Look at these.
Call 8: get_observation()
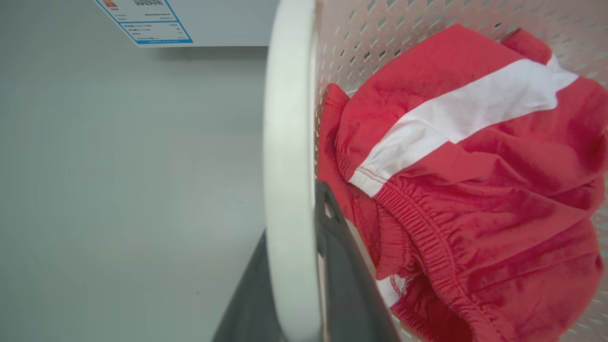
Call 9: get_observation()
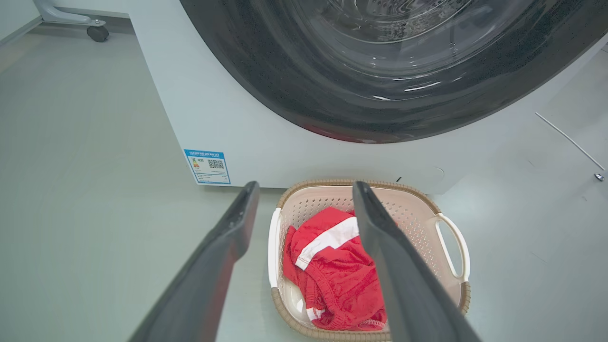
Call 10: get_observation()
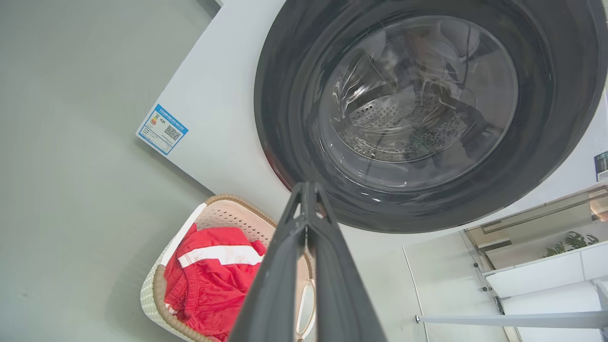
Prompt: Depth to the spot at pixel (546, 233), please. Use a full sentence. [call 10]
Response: The distance between the camera and the spot at pixel (546, 233) comes out to 278.8 cm.

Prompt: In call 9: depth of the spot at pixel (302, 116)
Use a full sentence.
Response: The spot at pixel (302, 116) is at a depth of 32.1 cm.

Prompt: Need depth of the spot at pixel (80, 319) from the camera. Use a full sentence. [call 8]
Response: The range from the camera to the spot at pixel (80, 319) is 18.7 cm.

